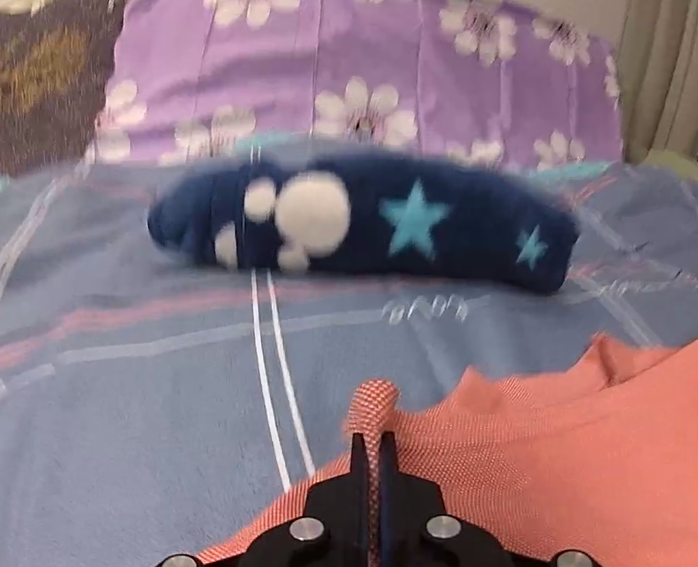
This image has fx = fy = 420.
**Question:** what's the real distance the surface at <660, 88> to the surface at <499, 302>
Measure in centimetres.
**Answer:** Around 150.2 cm.

**Question:** Any idea how far the surface at <131, 191> is from the surface at <117, 59> (centimetres)?
**Answer:** ~48.6 cm

**Question:** How far away does the surface at <240, 257> sit from the point where this was shot (centimetres)?
**Answer:** The depth is 35.5 cm.

**Question:** So how far away from us is the surface at <499, 302> in this picture (centimetres)?
**Answer:** The depth is 31.3 cm.

**Question:** Does the surface at <660, 88> or the surface at <131, 191> sit farther from the camera?
**Answer:** I'd go with the surface at <660, 88>.

**Question:** Find out if the surface at <97, 96> is farther than 60 cm from the camera
**Answer:** yep

